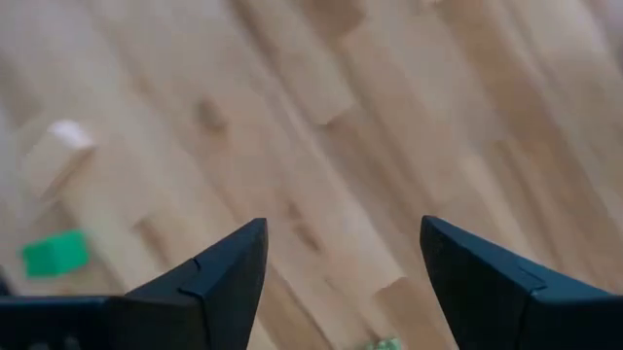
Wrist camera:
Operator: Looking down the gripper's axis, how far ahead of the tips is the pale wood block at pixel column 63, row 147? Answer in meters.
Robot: 0.159 meters
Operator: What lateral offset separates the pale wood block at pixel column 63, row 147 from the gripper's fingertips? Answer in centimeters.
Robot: left by 22.5 centimeters
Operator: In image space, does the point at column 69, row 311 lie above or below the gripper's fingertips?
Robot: below
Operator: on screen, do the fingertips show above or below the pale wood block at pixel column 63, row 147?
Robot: below
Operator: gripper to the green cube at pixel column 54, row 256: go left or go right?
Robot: left
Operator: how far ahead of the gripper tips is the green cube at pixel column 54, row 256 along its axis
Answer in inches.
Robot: 4.8 inches
